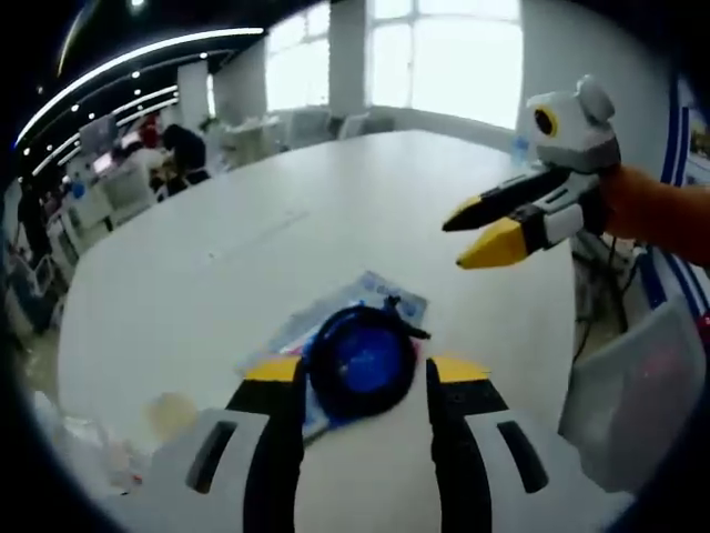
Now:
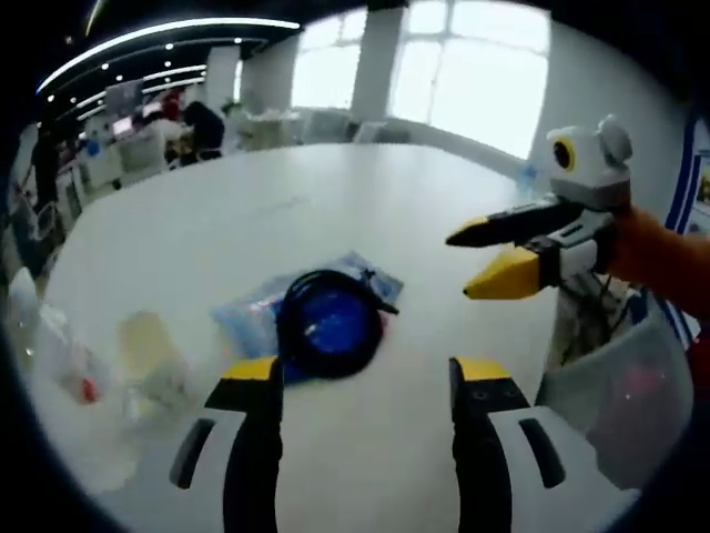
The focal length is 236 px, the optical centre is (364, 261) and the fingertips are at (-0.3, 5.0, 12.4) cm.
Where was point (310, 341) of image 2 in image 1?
[345, 381]
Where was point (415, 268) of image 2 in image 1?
[431, 273]
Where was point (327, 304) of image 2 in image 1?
[356, 339]
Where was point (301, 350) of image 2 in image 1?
[336, 392]
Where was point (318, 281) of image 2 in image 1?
[341, 313]
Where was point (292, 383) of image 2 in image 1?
[331, 428]
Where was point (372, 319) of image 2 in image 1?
[405, 348]
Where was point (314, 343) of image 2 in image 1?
[349, 384]
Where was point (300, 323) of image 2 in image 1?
[331, 364]
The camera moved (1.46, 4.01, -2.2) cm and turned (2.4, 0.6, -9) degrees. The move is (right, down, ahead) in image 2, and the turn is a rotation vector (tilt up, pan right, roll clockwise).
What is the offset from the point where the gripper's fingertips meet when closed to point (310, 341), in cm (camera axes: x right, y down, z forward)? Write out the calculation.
Same point in image 1: (345, 381)
Lens distortion: too large to triangulate
Depth ≈ 21.5 cm
Right of the camera ≈ -5.2 cm
Down from the camera ≈ 7.7 cm
Offset = (right, down, depth) - fingertips = (-5.2, 7.7, 21.5) - (-0.3, 5.0, 12.4) = (-4.9, 2.7, 9.1) cm
Is that point where the fingertips would close? no
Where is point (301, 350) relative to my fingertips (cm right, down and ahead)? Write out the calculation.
Same point in image 1: (336, 392)
Lens distortion: too large to triangulate
Depth ≈ 20.2 cm
Right of the camera ≈ -5.8 cm
Down from the camera ≈ 8.2 cm
Offset = (right, down, depth) - fingertips = (-5.8, 8.2, 20.2) - (-0.3, 5.0, 12.4) = (-5.5, 3.2, 7.8) cm
Is that point where the fingertips would close? no
